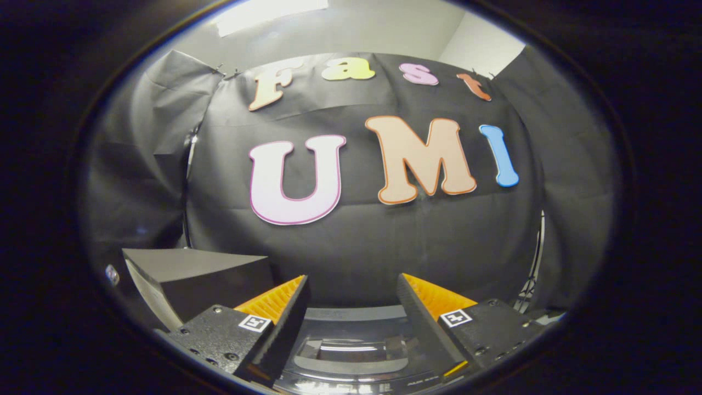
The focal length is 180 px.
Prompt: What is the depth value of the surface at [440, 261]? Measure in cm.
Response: 22.3 centimeters.

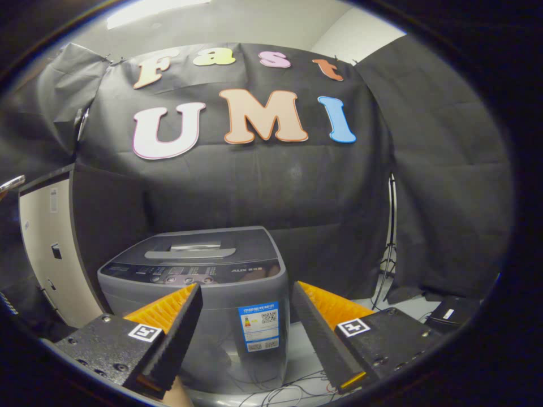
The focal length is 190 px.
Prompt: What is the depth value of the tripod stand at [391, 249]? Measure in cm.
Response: 92.3 centimeters.

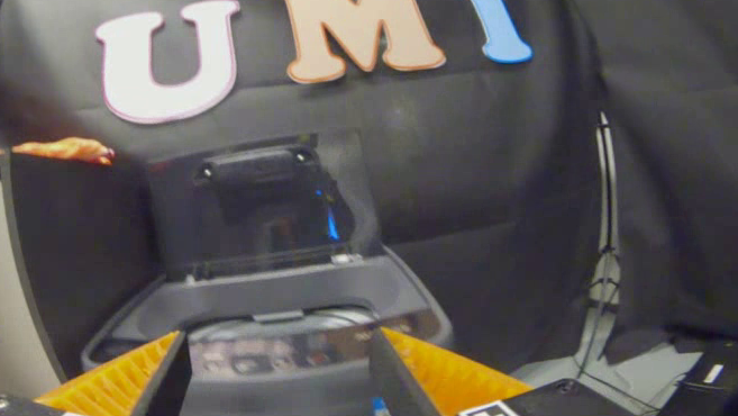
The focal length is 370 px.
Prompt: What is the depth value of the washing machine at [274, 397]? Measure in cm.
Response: 25.5 centimeters.

